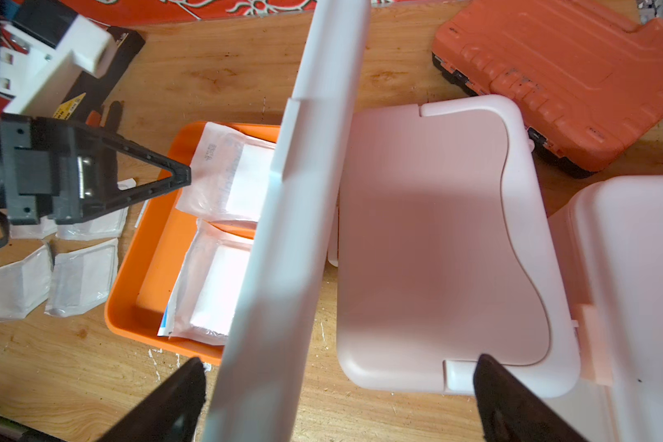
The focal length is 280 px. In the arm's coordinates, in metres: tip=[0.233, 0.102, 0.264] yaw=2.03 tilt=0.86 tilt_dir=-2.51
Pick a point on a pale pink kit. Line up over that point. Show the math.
Pale pink kit: pixel (424, 250)
Going straight down, the gripper lands at: (370, 352)
Error right in the image ≈ 0.041 m
Error up in the image ≈ 0.065 m
Image right, in the arm's axes = (cos(yaw), sin(yaw)) = (cos(2.03), sin(2.03)) = (-0.443, 0.896)
Image up, in the arm's axes = (-sin(yaw), cos(yaw)) = (-0.896, -0.443)
Move = error right × image right + error up × image up = 0.041 × (-0.443, 0.896) + 0.065 × (-0.896, -0.443) = (-0.076, 0.008) m
Goal = tip + move = (0.233, 0.102) + (-0.076, 0.008) = (0.157, 0.110) m
Length of the move = √((-0.076)² + 0.008²) = 0.076 m
Lined up already (within 0.02 m)? 0.076 ≥ 0.02, so no
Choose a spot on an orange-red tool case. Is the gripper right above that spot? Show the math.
Orange-red tool case: pixel (573, 70)
Going straight down, the gripper lands at: (370, 352)
Error right in the image ≈ 0.244 m
Error up in the image ≈ 0.286 m
Image right, in the arm's axes = (cos(yaw), sin(yaw)) = (cos(2.03), sin(2.03)) = (-0.443, 0.896)
Image up, in the arm's axes = (-sin(yaw), cos(yaw)) = (-0.896, -0.443)
Move = error right × image right + error up × image up = 0.244 × (-0.443, 0.896) + 0.286 × (-0.896, -0.443) = (-0.364, 0.092) m
Goal = tip + move = (0.233, 0.102) + (-0.364, 0.092) = (-0.131, 0.194) m
Length of the move = √((-0.364)² + 0.092²) = 0.375 m
Lined up (within 0.02 m)? 0.375 ≥ 0.02, so no
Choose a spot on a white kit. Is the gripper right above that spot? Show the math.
White kit: pixel (660, 293)
Going straight down, the gripper lands at: (370, 352)
Error right in the image ≈ 0.175 m
Error up in the image ≈ 0.034 m
Image right, in the arm's axes = (cos(yaw), sin(yaw)) = (cos(2.03), sin(2.03)) = (-0.443, 0.896)
Image up, in the arm's axes = (-sin(yaw), cos(yaw)) = (-0.896, -0.443)
Move = error right × image right + error up × image up = 0.175 × (-0.443, 0.896) + 0.034 × (-0.896, -0.443) = (-0.108, 0.142) m
Goal = tip + move = (0.233, 0.102) + (-0.108, 0.142) = (0.125, 0.244) m
Length of the move = √((-0.108)² + 0.142²) = 0.178 m
Lined up (within 0.02 m)? 0.178 ≥ 0.02, so no
